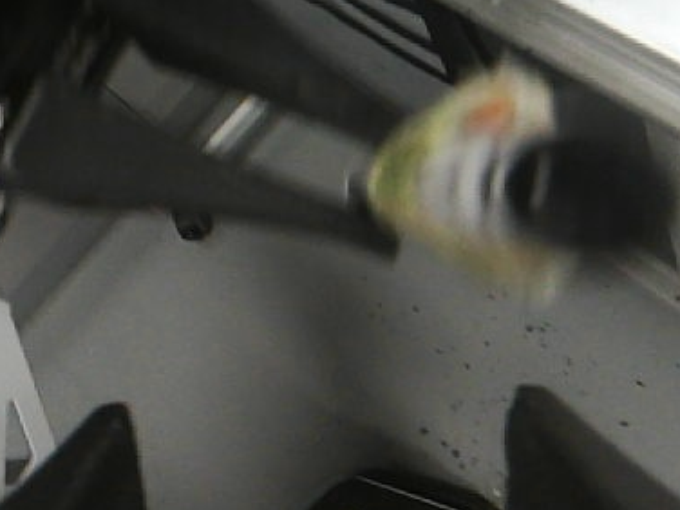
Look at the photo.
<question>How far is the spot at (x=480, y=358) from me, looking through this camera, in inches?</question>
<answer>Roughly 46.8 in.</answer>
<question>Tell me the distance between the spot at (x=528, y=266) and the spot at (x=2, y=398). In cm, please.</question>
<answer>Roughly 43.7 cm.</answer>
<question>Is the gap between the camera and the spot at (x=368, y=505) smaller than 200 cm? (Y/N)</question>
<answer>Y.</answer>
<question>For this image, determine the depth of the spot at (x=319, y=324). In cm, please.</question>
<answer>Roughly 131.2 cm.</answer>
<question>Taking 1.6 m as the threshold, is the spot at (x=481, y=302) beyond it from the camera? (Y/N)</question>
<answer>N.</answer>
